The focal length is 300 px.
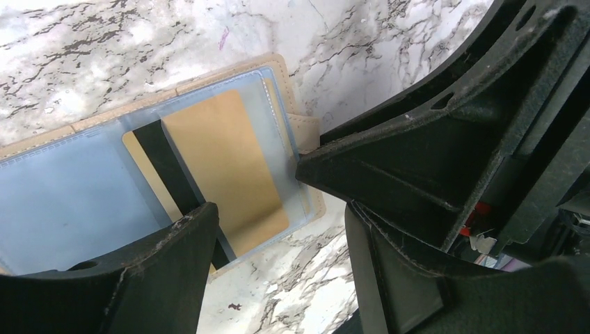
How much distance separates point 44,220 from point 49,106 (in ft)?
0.157

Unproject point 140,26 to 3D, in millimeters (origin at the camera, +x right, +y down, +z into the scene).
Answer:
(-66, -61, 125)

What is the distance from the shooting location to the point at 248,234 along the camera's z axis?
17.3 centimetres

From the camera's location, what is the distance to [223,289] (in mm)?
180

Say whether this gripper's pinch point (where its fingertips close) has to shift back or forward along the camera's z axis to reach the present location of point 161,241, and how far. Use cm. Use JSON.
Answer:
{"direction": "back", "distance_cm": 5.7}

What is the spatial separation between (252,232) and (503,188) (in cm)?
12.5

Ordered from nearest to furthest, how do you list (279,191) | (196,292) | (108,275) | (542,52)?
(108,275)
(542,52)
(196,292)
(279,191)

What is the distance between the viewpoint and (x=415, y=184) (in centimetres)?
13.5

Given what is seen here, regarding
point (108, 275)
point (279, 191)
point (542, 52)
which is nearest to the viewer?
point (108, 275)

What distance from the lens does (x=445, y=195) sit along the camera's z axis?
0.425 ft

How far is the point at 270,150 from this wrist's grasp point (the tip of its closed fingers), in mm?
37

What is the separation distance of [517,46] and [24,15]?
0.165 m

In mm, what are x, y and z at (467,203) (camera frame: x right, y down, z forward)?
(68, 13, 120)

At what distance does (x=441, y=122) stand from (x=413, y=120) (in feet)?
0.039

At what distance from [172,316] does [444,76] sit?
0.494 ft

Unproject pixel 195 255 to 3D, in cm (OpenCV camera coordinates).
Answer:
(-3.8, 3.1, 11.0)

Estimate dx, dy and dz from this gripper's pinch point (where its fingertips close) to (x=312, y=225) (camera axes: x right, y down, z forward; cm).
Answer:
(1.7, 1.9, 5.6)

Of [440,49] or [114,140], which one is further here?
[440,49]

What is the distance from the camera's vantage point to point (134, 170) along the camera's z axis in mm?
137

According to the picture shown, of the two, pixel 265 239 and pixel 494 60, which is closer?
pixel 494 60

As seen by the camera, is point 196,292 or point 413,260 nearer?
point 413,260

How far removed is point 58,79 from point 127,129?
3.0cm

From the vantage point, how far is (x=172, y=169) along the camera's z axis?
0.143m

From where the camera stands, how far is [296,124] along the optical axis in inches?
6.89

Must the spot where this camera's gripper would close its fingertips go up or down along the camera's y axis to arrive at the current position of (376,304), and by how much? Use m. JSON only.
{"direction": "down", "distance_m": 0.024}

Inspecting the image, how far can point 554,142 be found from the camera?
3.93 inches

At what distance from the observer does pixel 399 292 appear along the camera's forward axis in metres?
0.075
